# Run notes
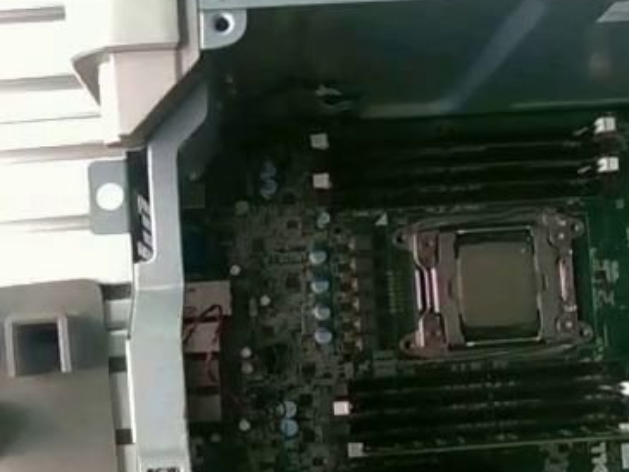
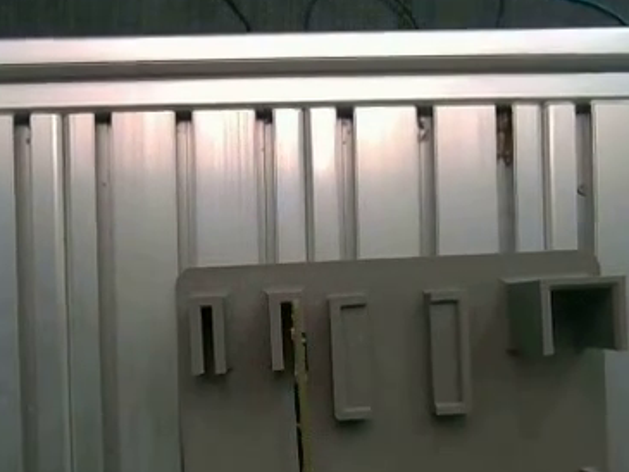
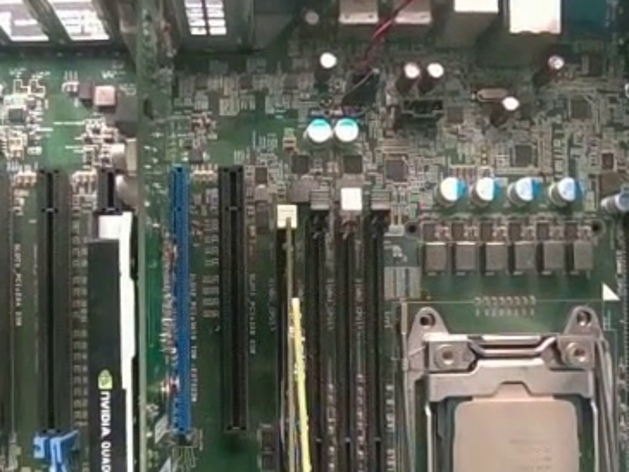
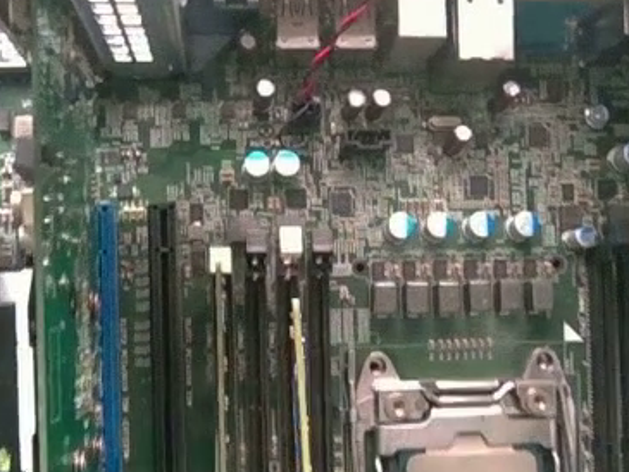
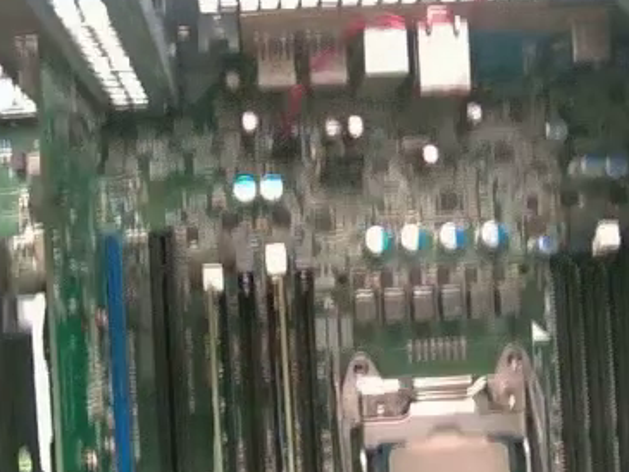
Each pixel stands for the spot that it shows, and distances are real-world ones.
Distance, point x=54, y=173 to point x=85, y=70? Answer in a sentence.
It's about 1.5 in.
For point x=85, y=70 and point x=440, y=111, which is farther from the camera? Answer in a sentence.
The farther one is point x=440, y=111.
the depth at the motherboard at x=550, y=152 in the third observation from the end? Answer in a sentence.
That's 10.0 in.
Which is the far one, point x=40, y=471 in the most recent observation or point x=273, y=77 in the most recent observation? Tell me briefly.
Point x=273, y=77 in the most recent observation, by depth.
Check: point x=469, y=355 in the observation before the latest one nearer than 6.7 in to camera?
no
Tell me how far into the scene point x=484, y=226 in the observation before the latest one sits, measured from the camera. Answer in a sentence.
The depth is 8.8 in.
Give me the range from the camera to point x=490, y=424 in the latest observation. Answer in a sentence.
Point x=490, y=424 in the latest observation sits about 9.4 in away.
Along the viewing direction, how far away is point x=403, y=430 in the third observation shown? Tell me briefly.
Maybe 9.2 in.
